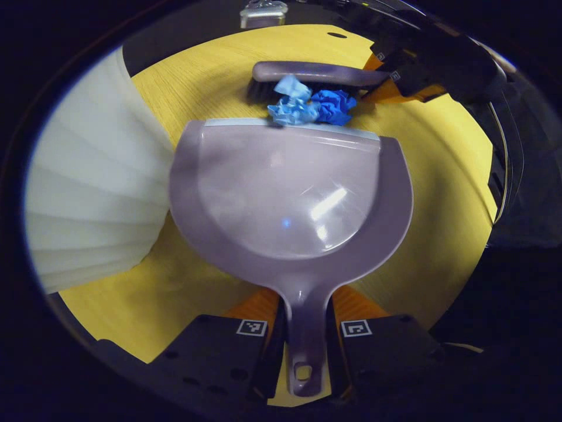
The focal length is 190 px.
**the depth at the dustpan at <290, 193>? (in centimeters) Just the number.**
16.3

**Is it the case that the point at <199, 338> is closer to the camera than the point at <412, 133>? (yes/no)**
Yes

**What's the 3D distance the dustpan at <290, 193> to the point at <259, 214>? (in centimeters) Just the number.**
3.4

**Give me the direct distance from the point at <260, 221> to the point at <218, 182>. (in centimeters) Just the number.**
5.5

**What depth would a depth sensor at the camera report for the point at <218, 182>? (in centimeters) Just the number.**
16.0

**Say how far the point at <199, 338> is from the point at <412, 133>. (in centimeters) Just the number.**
30.1

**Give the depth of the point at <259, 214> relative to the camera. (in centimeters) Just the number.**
16.0

